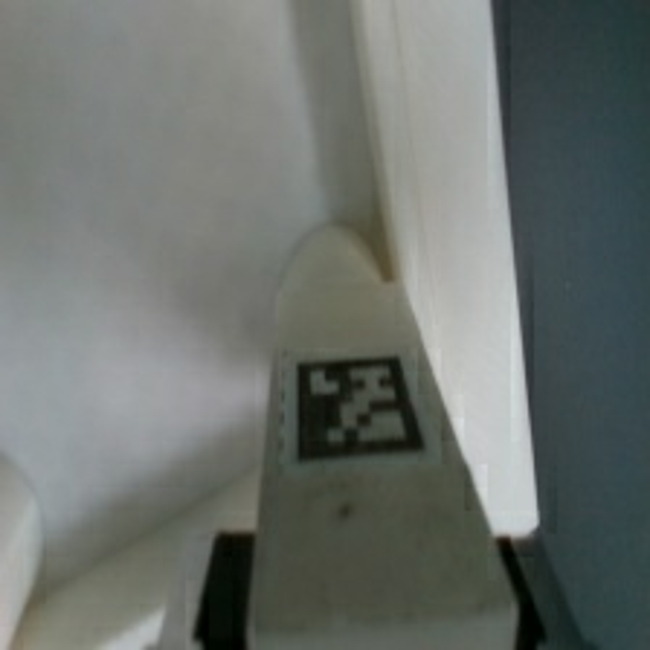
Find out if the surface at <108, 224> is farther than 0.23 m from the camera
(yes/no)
No.
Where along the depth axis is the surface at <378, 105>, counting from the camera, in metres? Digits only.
0.101
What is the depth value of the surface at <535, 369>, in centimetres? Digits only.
15.2
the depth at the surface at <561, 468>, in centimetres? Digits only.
16.1
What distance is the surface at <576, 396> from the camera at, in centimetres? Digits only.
15.6
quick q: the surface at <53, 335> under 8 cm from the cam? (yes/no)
No.
